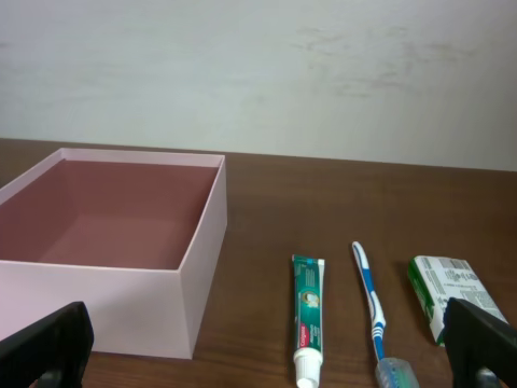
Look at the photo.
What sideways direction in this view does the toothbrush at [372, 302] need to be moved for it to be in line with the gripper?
Left.
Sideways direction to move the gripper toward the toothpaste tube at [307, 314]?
Right.
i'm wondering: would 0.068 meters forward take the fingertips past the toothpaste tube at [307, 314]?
No.
